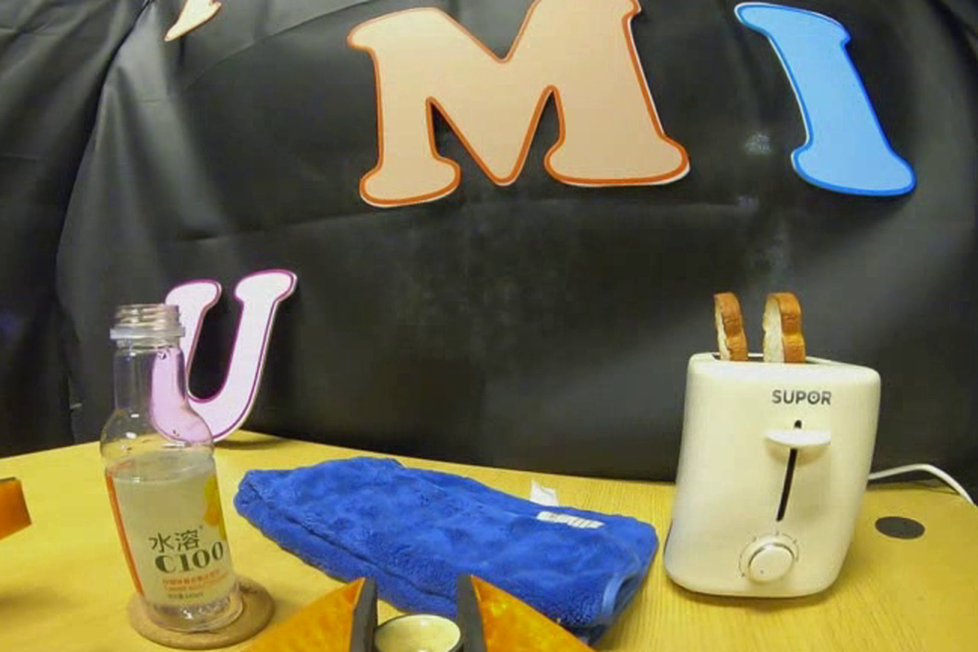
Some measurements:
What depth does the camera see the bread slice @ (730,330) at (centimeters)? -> 31.1 cm.
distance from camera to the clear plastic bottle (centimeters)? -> The depth is 21.5 cm.
